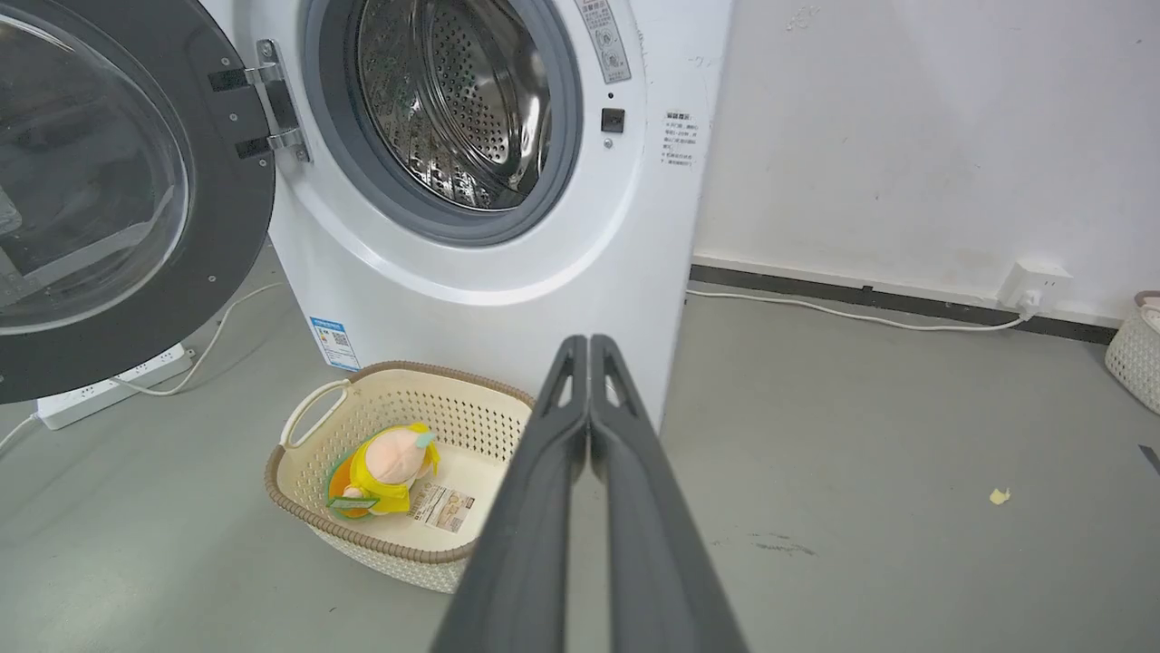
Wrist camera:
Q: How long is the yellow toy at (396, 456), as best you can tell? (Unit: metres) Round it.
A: 0.14
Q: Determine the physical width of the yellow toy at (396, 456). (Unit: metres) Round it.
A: 0.10
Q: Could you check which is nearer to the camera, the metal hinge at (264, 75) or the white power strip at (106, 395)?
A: metal hinge
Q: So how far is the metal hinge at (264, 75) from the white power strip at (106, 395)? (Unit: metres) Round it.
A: 0.70
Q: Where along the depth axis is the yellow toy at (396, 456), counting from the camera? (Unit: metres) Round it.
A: 0.53
